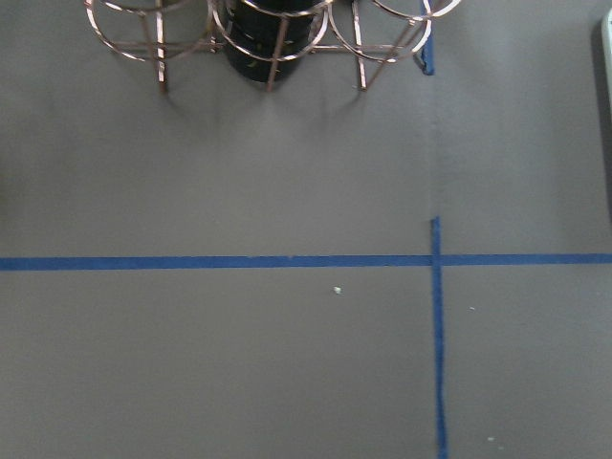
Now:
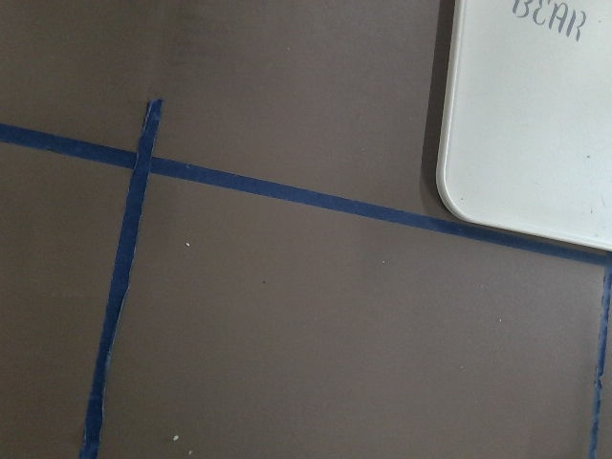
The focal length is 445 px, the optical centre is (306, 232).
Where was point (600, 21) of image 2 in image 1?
out of view
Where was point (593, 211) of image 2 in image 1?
out of view
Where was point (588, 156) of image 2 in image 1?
out of view
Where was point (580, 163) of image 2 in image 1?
out of view
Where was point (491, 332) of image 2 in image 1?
out of view
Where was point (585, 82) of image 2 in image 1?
out of view
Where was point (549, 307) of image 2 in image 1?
out of view
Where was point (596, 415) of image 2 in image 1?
out of view
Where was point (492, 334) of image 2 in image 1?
out of view
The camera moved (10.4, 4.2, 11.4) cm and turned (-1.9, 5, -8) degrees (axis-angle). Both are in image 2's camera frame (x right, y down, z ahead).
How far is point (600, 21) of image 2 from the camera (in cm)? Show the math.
Match in image 1: out of view, so can't triangulate
Depth by eye ≈ 39.6 cm
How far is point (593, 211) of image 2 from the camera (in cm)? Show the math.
Match in image 1: out of view, so can't triangulate
Depth by eye ≈ 38.5 cm
